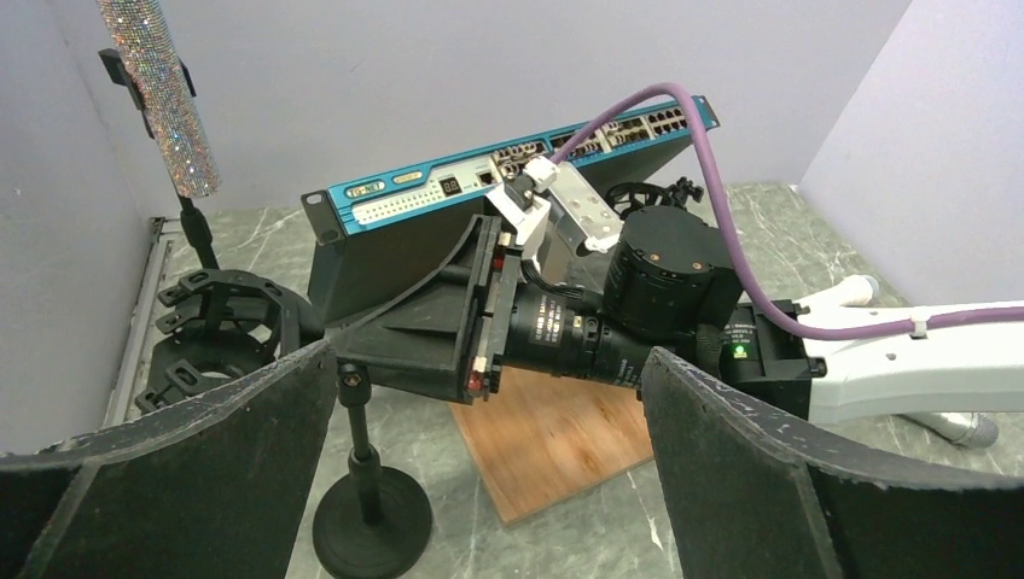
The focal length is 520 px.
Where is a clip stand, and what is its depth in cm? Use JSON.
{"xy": [374, 518], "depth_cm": 47.5}
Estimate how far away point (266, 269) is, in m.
0.711
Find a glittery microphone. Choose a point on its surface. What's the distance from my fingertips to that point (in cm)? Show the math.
Where the fingertips would meet: pixel (489, 354), depth ≈ 14.9 cm
Glittery microphone: pixel (158, 71), depth ≈ 40.8 cm
Ahead = object depth - fingertip depth = 40.8 - 14.9 = 25.9 cm
Right of the fingertips ≈ -27.2 cm
Down from the fingertips ≈ -19.2 cm
Straight-line distance = sqrt(ahead^2 + right^2 + down^2) = sqrt(25.9^2 + (-27.2)^2 + (-19.2)^2) = 42.2 cm
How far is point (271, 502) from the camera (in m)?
0.108
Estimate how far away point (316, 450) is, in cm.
13.3
